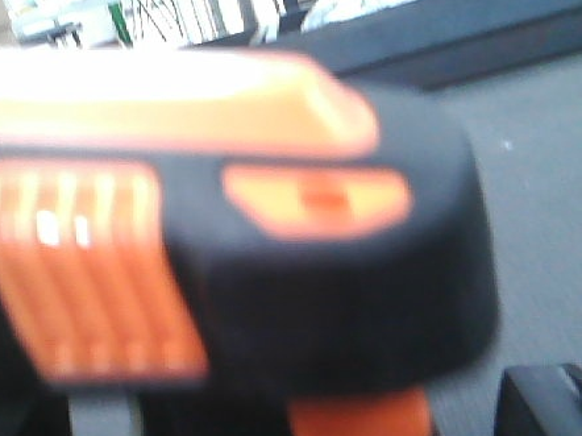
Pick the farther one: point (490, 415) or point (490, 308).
Point (490, 415)
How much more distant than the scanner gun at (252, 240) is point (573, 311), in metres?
0.217 m
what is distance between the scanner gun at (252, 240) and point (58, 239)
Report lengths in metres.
0.024 m
